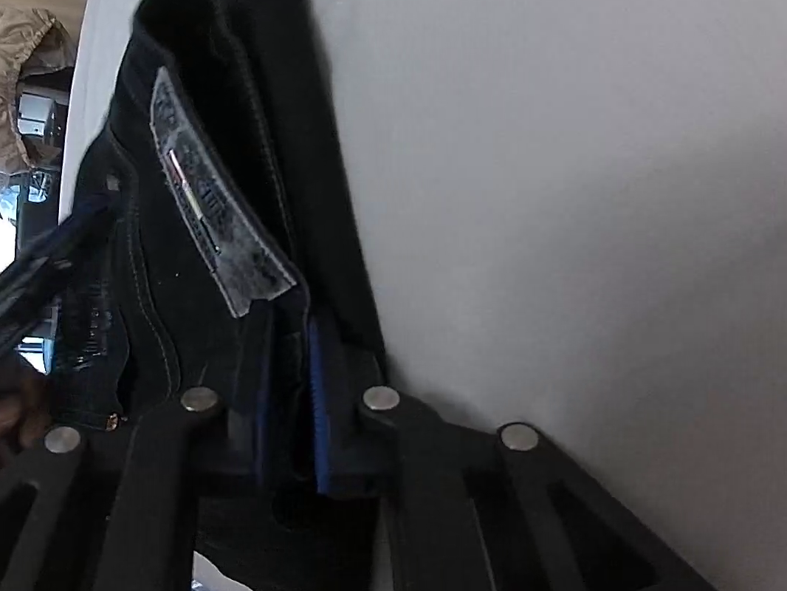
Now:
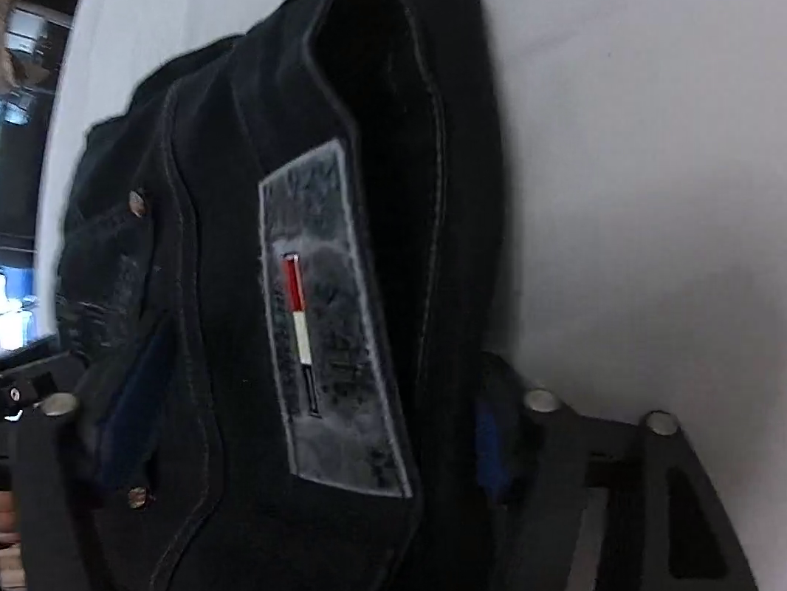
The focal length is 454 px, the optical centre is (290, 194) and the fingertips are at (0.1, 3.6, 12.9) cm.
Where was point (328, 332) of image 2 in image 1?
[199, 186]
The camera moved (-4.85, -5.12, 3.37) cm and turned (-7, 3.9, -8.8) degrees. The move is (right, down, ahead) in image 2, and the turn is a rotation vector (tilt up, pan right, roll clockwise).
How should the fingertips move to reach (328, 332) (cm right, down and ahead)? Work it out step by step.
In image 1: (199, 186)
Lens distortion: small
Corrected for the turn = (199, 186) rotated by (7, -3.9, 8.8) degrees = (172, 113)
Parallax in y = 113 - 332 = -219 px
Pixels from centre = 113 - 194 = -81 px
Depth = (focal length * move down - pixels from centre * move ahead) / parallax = (454 * (-5.12) - (-81) * 3.37) / (-219) = (-2324.48 - (-272.97)) / (-219) = -2051.51 / (-219) = 9.4 cm
Right of the camera: about 0.8 cm
Down from the camera: about 3.0 cm
Offset = (right, down, depth) - fingertips = (0.8, 3.0, 9.4) - (0.1, 3.6, 12.9) = (0.7, -0.6, -3.5) cm
Would closing now pinch that exact spot? maybe
